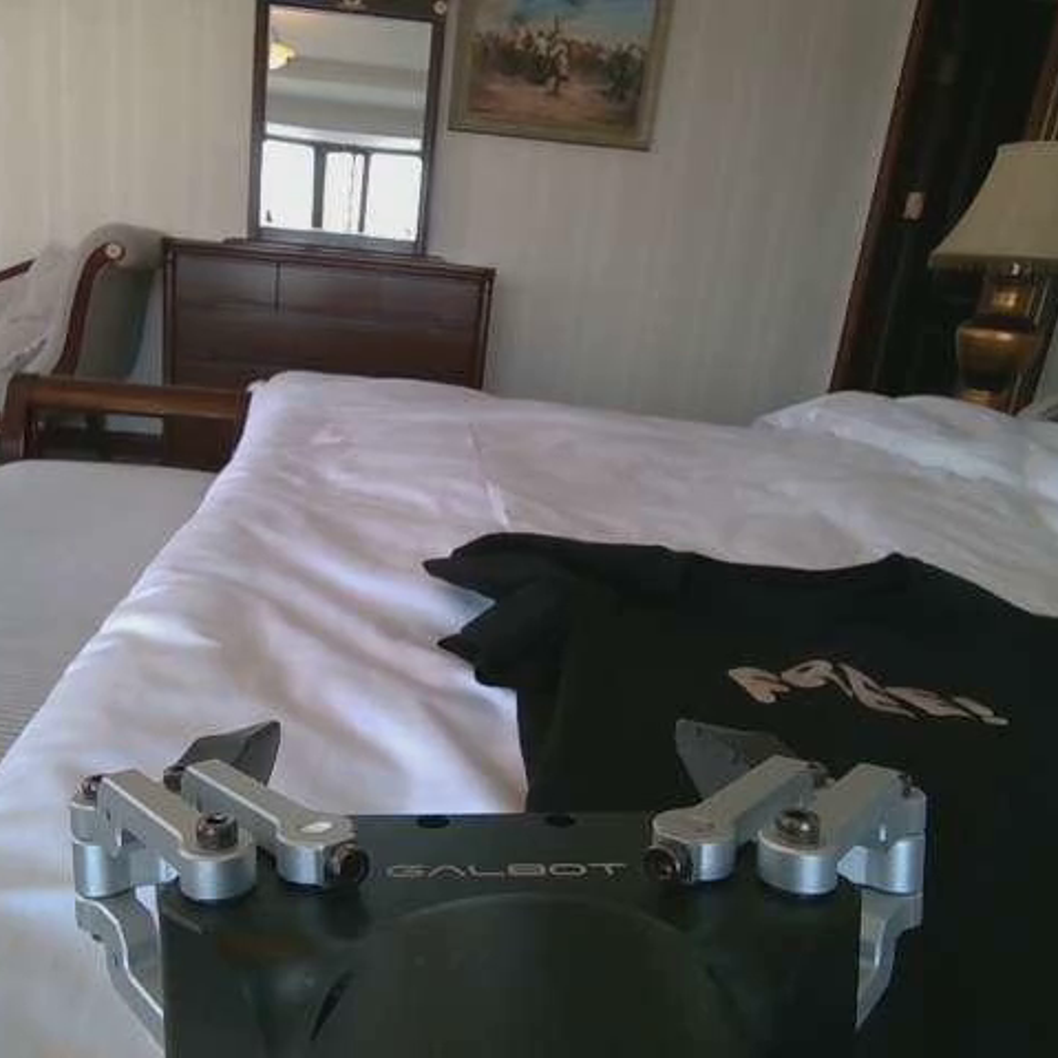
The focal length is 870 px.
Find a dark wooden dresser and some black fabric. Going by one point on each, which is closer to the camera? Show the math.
Dark wooden dresser: pixel (255, 312), depth ≈ 304.1 cm
Black fabric: pixel (886, 661), depth ≈ 60.3 cm
Depths: 60.3 < 304.1
Closer: black fabric
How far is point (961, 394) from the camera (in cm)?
251.5
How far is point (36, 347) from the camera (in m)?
2.893
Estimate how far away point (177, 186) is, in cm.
334.9
